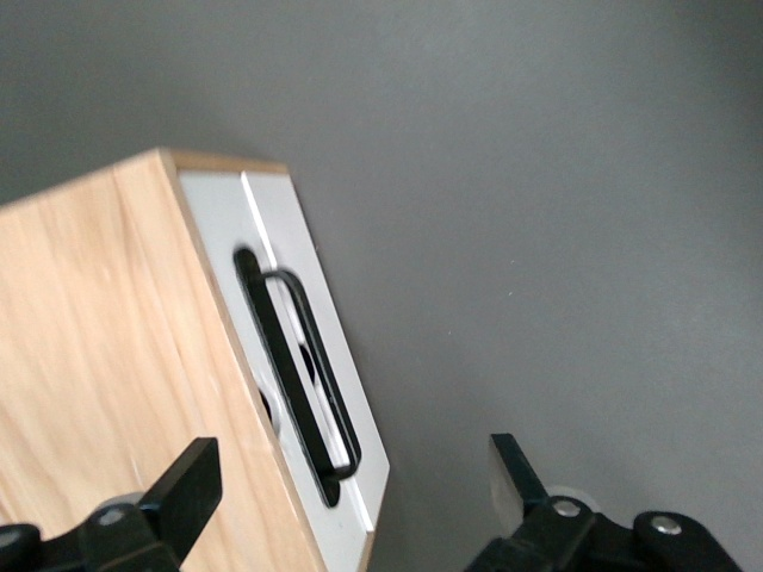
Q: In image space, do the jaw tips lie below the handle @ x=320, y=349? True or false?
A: true
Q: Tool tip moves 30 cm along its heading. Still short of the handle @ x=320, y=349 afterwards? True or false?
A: false
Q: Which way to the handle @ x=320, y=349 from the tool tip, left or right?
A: left
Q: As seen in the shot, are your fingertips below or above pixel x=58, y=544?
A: above
